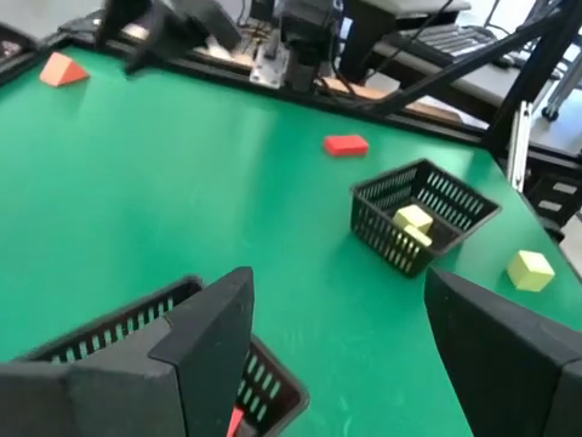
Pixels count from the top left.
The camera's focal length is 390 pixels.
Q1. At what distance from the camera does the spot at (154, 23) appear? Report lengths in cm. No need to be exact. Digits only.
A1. 34

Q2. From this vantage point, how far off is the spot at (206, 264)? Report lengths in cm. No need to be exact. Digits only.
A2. 35

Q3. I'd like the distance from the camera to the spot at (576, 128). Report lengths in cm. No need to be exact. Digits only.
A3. 361

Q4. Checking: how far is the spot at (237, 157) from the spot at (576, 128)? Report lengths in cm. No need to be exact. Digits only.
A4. 424

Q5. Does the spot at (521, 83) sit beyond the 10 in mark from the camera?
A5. yes

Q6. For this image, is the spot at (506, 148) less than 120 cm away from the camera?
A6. yes

